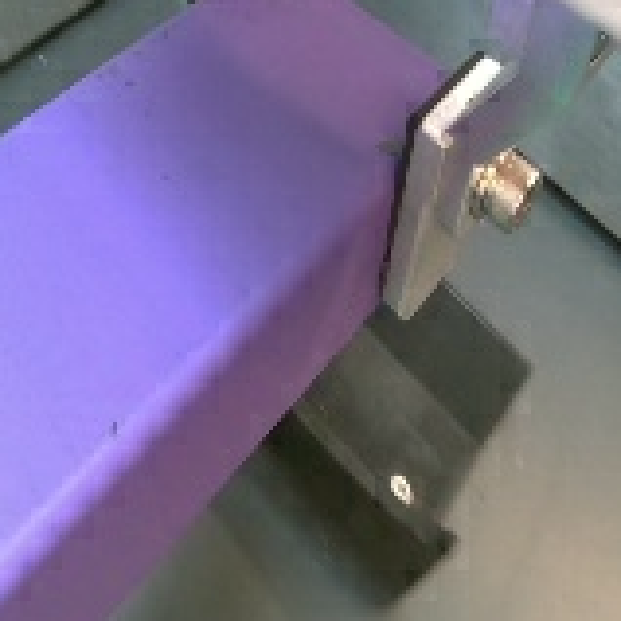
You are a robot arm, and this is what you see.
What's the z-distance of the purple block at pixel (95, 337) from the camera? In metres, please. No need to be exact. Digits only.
0.10
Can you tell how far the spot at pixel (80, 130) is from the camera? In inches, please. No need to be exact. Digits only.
5
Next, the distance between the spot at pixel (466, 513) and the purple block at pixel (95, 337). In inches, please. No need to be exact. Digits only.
10
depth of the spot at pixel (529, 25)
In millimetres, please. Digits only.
109
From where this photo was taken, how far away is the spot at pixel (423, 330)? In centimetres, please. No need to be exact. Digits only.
32
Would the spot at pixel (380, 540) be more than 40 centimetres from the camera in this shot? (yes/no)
No.
